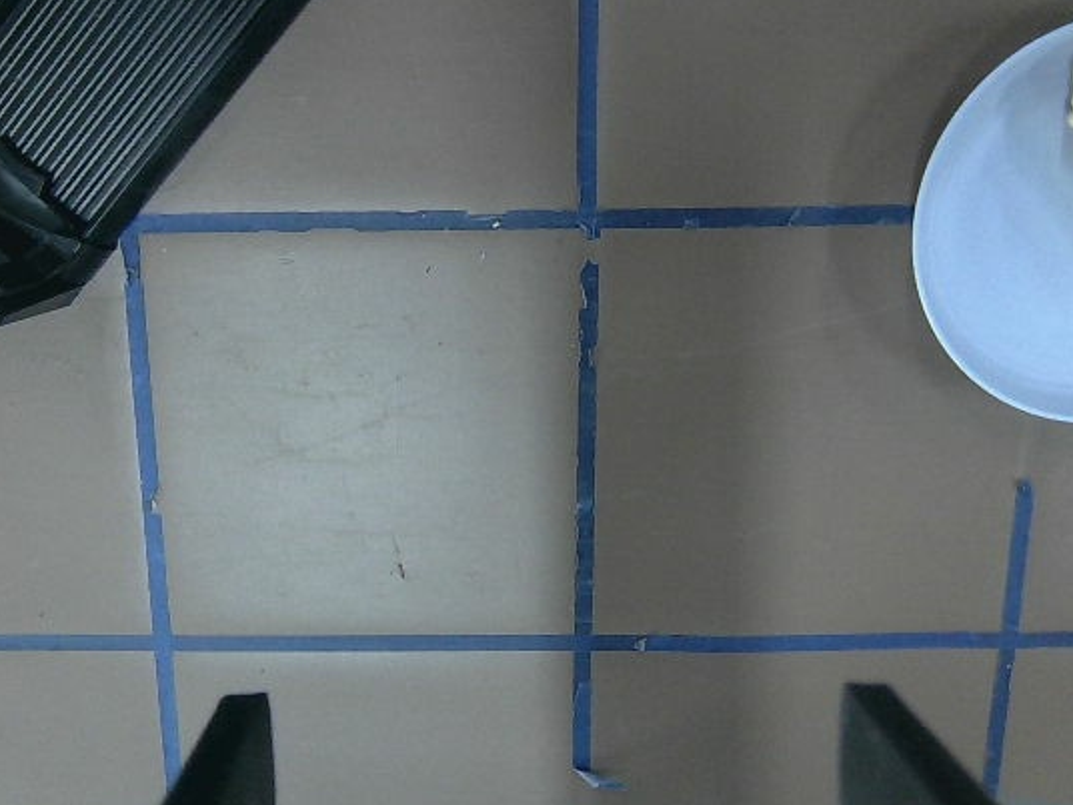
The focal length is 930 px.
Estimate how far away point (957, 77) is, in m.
0.463
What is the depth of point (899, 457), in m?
0.505
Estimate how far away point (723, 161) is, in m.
0.474
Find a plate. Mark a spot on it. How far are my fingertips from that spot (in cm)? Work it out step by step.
Where the fingertips would meet: at (547, 711), depth ≈ 16.0 cm
Plate: at (1011, 245), depth ≈ 47.7 cm
Ahead = object depth − fingertip depth = 47.7 − 16.0 = 31.7 cm
Right of the fingertips ≈ 26.3 cm
Down from the fingertips ≈ -12.6 cm
Straight-line distance = √(ahead² + right² + down²) = √(31.7² + 26.3² + (-12.6)²) = 43.1 cm
